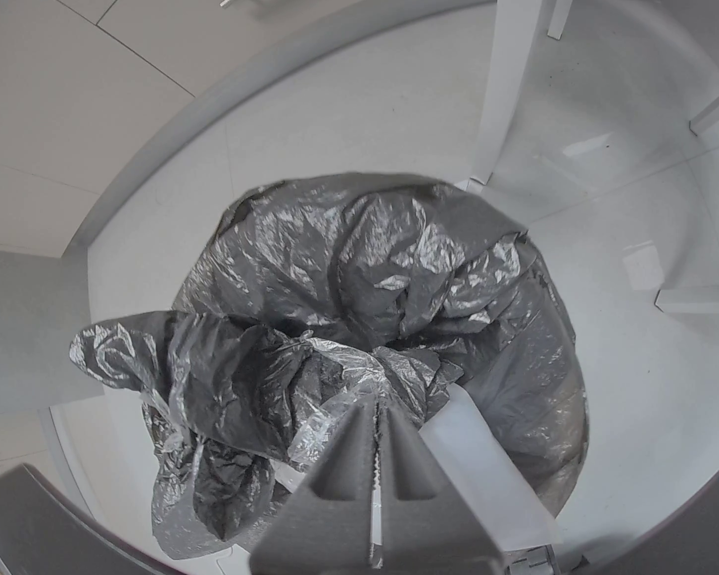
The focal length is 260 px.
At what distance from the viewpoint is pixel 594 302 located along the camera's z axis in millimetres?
264

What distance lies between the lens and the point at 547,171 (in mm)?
286

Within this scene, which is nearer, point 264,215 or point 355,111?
point 264,215

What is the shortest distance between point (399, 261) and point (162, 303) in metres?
0.61

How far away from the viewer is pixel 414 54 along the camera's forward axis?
33.9 centimetres

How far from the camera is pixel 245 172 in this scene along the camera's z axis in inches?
16.96

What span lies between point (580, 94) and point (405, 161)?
1.089 ft

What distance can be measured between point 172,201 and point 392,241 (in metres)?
0.62

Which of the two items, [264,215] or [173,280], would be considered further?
[173,280]

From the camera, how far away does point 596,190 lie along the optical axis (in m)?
0.26

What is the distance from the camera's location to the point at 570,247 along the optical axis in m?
0.28

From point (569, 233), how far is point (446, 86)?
0.30 m

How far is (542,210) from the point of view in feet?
0.95

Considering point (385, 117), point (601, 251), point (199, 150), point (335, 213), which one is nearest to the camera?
point (335, 213)

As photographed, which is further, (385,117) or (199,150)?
(199,150)

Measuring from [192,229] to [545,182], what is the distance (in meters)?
0.63

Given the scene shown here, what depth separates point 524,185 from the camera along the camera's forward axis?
0.30m

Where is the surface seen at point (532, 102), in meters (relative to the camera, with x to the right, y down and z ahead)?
(0.269, -0.286, 0.287)

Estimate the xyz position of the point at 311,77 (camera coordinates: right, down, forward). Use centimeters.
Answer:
(-9.7, -40.1, 39.6)

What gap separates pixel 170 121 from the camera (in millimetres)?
374

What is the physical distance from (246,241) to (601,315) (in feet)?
1.35

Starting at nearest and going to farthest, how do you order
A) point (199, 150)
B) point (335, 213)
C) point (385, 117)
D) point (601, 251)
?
point (335, 213), point (601, 251), point (385, 117), point (199, 150)

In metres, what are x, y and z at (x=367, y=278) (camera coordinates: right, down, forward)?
(0.003, -0.004, 0.101)
